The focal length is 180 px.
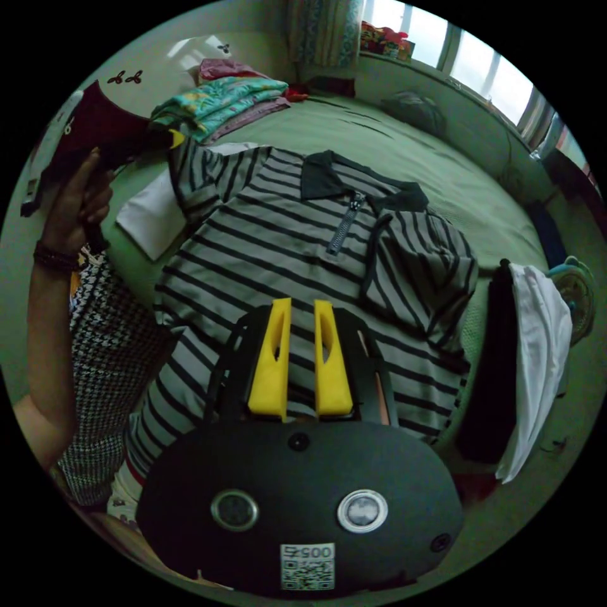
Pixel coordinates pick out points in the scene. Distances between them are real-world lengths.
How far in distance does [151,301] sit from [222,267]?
0.538 feet

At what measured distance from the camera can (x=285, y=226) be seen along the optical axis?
0.876 feet

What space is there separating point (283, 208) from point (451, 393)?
40.6 cm

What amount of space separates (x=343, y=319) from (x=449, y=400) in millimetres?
257

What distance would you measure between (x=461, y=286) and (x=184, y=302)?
42.3cm

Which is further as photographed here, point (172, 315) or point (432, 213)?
point (432, 213)

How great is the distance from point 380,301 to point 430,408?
17.1cm

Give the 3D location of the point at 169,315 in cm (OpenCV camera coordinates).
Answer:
(-22.1, 1.3, 24.3)

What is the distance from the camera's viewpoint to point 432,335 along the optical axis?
22.4 centimetres

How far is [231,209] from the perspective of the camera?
26.9 centimetres

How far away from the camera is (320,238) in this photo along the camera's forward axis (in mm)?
259

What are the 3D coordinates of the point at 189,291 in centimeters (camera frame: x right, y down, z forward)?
(-17.9, -2.5, 24.2)

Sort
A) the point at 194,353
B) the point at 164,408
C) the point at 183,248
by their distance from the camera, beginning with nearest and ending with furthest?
1. the point at 164,408
2. the point at 194,353
3. the point at 183,248

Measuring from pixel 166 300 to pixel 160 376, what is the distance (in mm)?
133

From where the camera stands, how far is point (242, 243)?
26.1 centimetres

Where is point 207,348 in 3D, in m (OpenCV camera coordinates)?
(-0.135, 0.056, 0.222)

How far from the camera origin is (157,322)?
0.238 m

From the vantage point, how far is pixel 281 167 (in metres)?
0.300

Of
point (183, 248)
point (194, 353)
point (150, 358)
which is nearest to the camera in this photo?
point (194, 353)

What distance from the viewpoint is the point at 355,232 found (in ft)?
0.864

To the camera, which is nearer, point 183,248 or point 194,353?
point 194,353

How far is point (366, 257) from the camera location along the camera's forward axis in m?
0.249

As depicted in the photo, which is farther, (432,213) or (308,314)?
(432,213)
